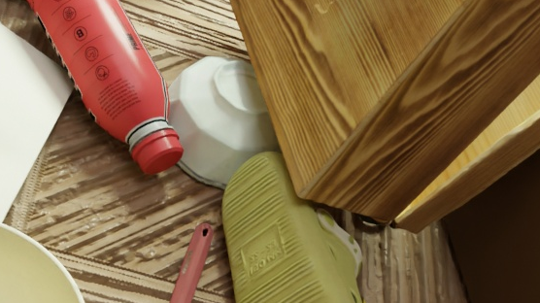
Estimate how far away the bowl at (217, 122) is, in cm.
71.1
